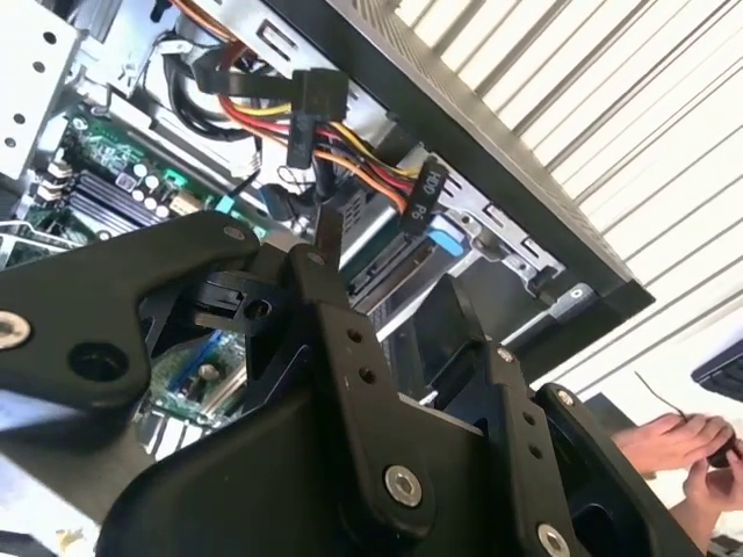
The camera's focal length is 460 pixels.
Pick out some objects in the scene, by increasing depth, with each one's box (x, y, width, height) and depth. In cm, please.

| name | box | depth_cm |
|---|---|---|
| multicolored wire bundle | [171, 0, 247, 212] | 15.4 |
| green circuit board | [63, 106, 159, 104] | 30.0 |
| green circuit board | [150, 333, 95, 92] | 41.9 |
| black keyboard | [692, 341, 51, 61] | 59.6 |

